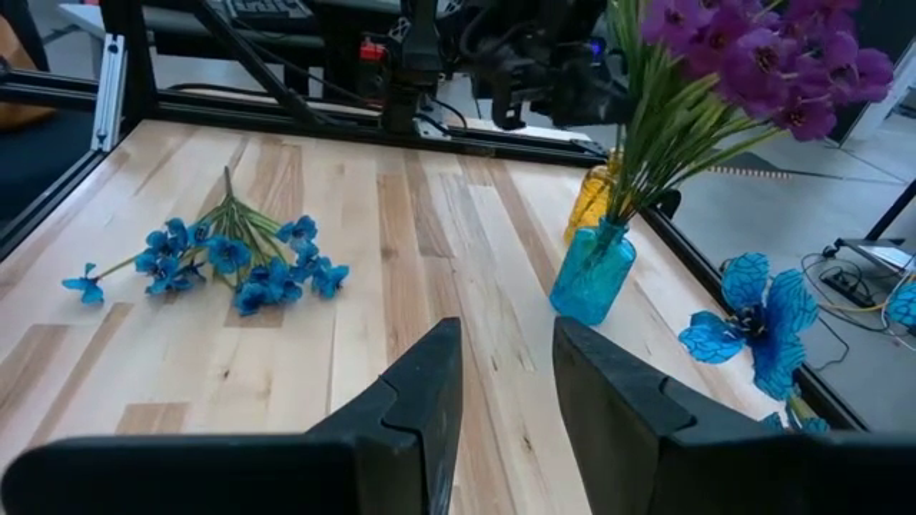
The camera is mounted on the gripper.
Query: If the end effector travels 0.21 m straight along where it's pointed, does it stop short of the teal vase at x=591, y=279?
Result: Yep
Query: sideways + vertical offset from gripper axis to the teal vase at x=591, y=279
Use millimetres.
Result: Right: 114 mm, then down: 123 mm
